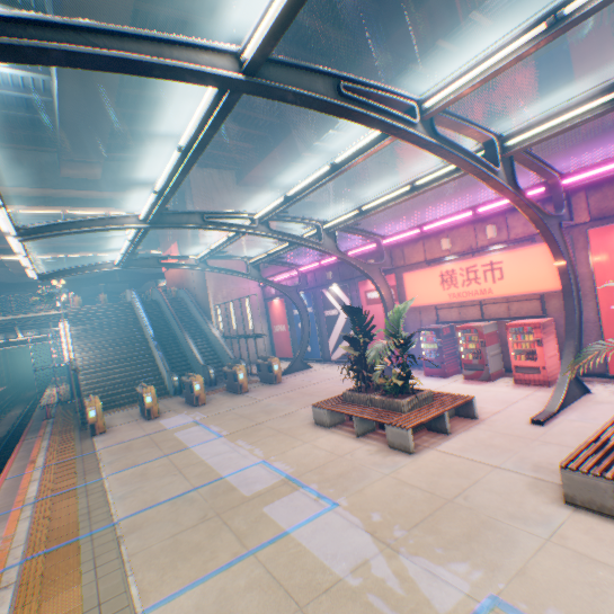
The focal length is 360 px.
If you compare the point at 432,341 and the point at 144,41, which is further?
the point at 432,341

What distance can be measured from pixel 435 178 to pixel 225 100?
6673 mm

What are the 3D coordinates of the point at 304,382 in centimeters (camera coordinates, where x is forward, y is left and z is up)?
(1776, 6, -374)

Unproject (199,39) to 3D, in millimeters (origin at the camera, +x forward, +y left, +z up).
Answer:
(15853, 4556, 11476)

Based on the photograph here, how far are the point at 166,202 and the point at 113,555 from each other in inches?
292

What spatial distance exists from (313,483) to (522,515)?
3773 millimetres

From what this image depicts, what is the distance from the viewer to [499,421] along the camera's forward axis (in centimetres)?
882

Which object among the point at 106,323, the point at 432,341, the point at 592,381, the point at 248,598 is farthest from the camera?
the point at 106,323

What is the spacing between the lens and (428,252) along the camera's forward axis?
49.7 ft

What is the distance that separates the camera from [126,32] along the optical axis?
407 centimetres

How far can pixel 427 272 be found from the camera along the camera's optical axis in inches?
591

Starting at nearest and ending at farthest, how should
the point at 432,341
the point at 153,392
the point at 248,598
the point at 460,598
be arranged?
1. the point at 460,598
2. the point at 248,598
3. the point at 432,341
4. the point at 153,392

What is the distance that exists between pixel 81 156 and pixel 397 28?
1747 centimetres

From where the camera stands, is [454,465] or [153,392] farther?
[153,392]

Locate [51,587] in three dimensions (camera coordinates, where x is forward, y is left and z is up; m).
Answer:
(5.64, 3.87, -4.27)

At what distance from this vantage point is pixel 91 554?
6.32 metres

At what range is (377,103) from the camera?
20.9 feet

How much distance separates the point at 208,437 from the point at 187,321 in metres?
17.6

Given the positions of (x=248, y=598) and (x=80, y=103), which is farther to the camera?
(x=80, y=103)

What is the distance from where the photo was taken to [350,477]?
7.36 metres

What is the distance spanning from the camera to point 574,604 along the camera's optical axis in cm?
369

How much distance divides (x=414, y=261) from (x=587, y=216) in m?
6.60

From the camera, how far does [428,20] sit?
13869 mm
